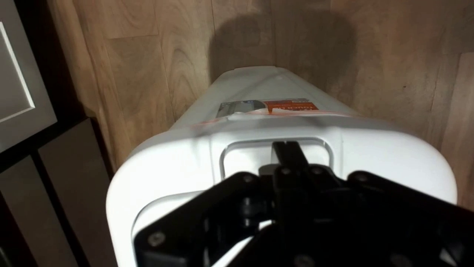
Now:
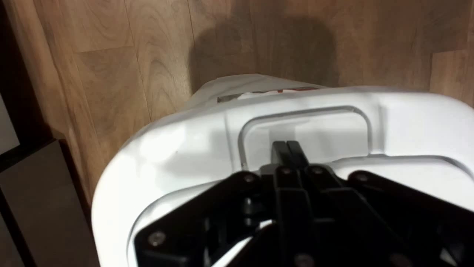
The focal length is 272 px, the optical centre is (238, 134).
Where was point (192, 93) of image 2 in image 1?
[210, 82]
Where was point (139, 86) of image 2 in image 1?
[162, 73]
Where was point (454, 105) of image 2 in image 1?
[411, 142]
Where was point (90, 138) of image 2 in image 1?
[117, 117]
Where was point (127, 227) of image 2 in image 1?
[132, 218]
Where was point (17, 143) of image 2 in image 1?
[55, 120]
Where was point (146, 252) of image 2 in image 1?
on the gripper
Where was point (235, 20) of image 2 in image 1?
[256, 12]
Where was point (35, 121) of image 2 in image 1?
[70, 99]
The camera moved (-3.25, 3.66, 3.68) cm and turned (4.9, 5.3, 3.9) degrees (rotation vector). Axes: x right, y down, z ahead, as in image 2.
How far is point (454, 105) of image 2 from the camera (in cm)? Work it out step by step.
Same point in image 1: (411, 142)
Lens distortion: small
Corrected for the turn = (411, 142) rotated by (-4.9, -5.3, -3.9) degrees = (379, 154)
Parallax in x = 379 - 454 = -75 px
Pixels from centre = 379 - 238 = 141 px
Depth = (focal length * move right - pixels from centre * move ahead) / parallax = (272 * (-3.25) - 141 * 3.68) / (-75) = (-884 - 518.88) / (-75) = -1402.88 / (-75) = 18.7 cm
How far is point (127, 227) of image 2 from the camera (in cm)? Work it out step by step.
Same point in image 1: (132, 218)
Lens distortion: small
Corrected for the turn = (132, 218) rotated by (-4.9, -5.3, -3.9) degrees = (105, 257)
Parallax in y = 257 - 227 = 30 px
Pixels from centre = 257 - 134 = 123 px
Depth = (focal length * move down - pixels from centre * move ahead) / parallax = (272 * 3.66 - 123 * 3.68) / 30 = (995.52 - 452.64) / 30 = 542.88 / 30 = 18.1 cm
